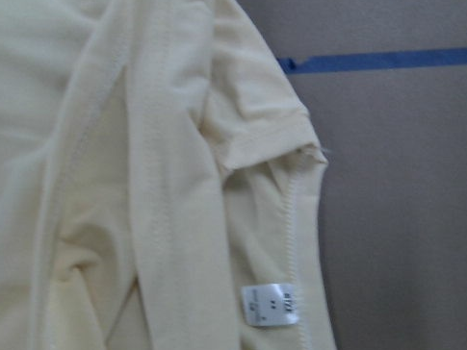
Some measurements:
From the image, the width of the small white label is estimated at 25 millimeters.
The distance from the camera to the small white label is 221 millimeters.
